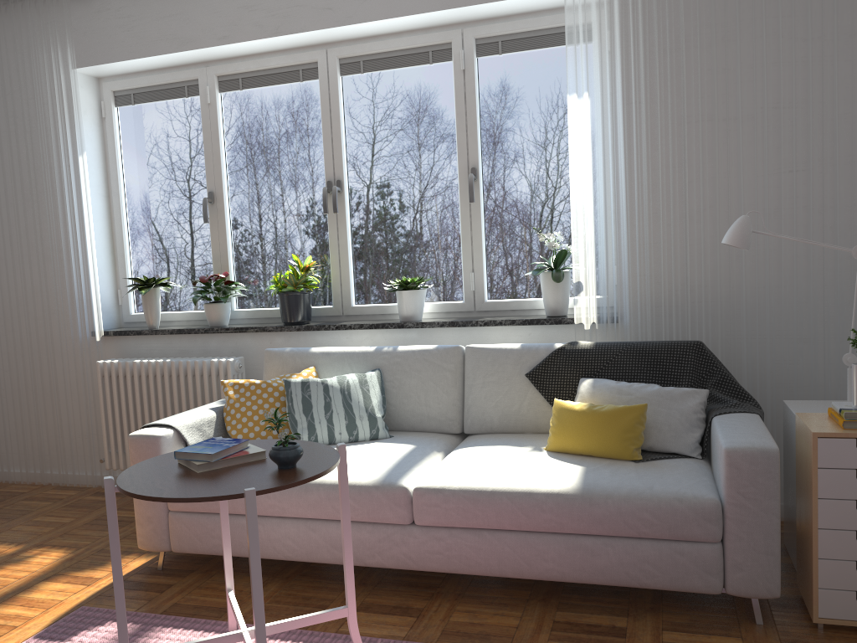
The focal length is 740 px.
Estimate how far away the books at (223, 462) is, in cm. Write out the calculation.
Endpoints: (183, 466), (264, 449)
Physical size ≈ 24.3 cm
Size in pixels = √((264 - 183)² + (466 - 449)²) = 83 px
Depth = focal length · physical size / size in pixels = 740 · 24.3 / 83 = 216.7 cm
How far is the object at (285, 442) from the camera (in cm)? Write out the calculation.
Endpoints: (278, 407), (288, 469)
Physical size ≈ 17.6 cm
Size in pixels = √((288 - 278)² + (469 - 407)²) = 63 px
Depth = focal length · physical size / size in pixels = 740 · 17.6 / 63 = 206.7 cm
